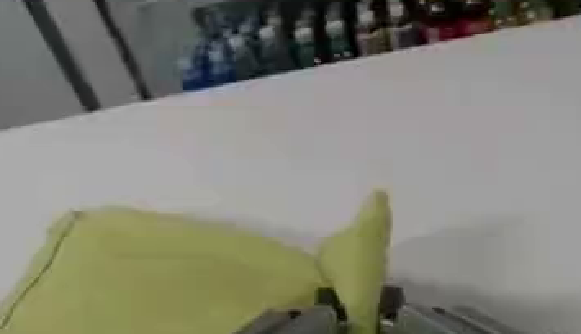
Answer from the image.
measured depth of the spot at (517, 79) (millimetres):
364
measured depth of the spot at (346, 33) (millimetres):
1220
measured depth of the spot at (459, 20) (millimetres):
1134
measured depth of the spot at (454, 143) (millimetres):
325
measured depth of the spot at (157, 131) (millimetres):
474
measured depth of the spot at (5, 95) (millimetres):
2227
